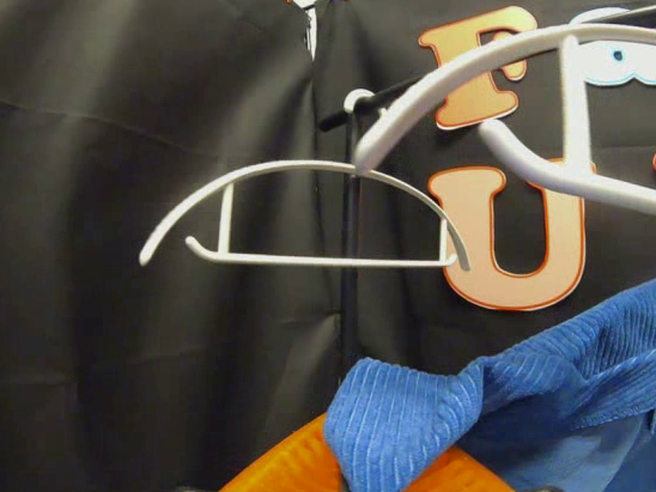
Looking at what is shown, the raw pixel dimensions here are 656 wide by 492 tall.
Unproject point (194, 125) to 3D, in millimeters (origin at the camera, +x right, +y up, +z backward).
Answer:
(-224, 219, -572)

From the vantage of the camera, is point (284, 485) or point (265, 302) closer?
point (284, 485)

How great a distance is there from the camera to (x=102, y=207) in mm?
431

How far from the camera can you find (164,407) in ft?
1.57

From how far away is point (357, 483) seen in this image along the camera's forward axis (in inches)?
3.39

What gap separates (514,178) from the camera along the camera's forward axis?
24.83 inches

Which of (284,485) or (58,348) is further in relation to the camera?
(58,348)

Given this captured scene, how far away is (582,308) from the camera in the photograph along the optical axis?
56.3 centimetres

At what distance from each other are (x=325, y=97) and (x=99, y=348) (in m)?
0.78

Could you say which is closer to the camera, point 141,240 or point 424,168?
point 141,240

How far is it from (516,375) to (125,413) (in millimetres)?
503

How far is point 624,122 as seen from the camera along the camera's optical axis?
1.584ft

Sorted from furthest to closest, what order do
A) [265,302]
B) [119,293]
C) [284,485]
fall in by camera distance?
[265,302] → [119,293] → [284,485]

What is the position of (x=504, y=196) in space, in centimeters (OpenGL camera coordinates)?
(32.5, 10.0, -64.7)

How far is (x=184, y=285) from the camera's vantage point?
0.55 metres

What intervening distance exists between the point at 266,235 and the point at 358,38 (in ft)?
1.96

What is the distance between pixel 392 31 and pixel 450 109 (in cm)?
29.7

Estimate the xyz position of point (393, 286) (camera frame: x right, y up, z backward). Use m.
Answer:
(0.143, -0.104, -0.836)

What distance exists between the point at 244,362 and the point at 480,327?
45.1cm

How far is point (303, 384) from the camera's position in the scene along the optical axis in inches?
30.56

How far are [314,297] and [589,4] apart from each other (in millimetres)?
961

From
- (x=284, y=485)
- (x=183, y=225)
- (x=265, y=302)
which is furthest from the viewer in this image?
(x=265, y=302)

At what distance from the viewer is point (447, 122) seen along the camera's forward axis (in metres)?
0.69
